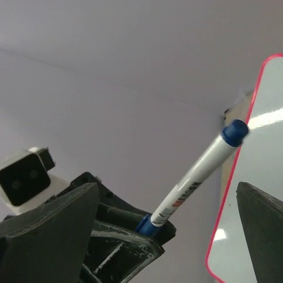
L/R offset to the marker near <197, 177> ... right 1.6 cm
